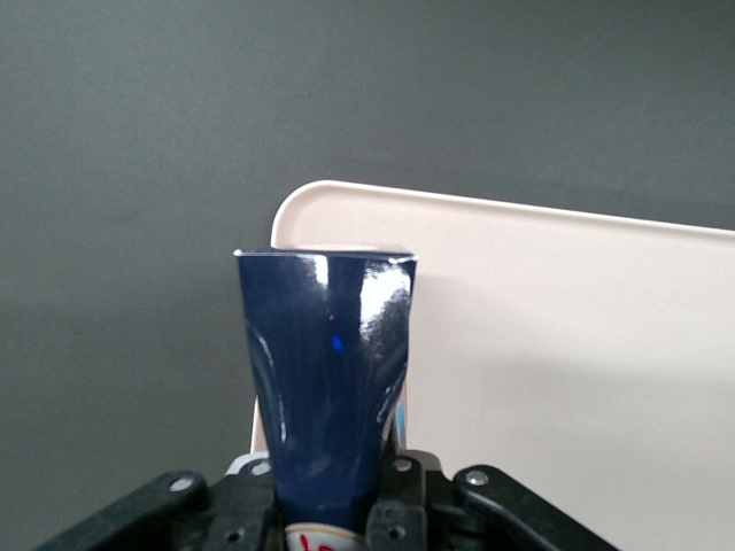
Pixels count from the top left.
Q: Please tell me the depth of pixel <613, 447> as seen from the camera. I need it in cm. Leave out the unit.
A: 30.0
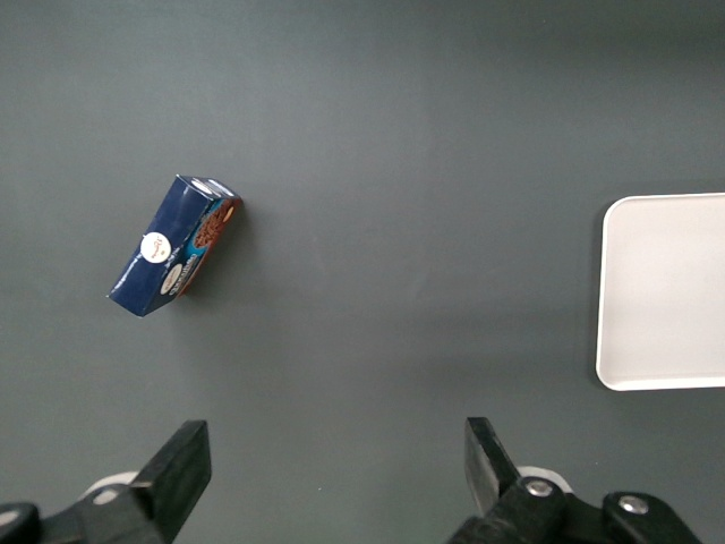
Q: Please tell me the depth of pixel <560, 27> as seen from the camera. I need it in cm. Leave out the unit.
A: 52.5
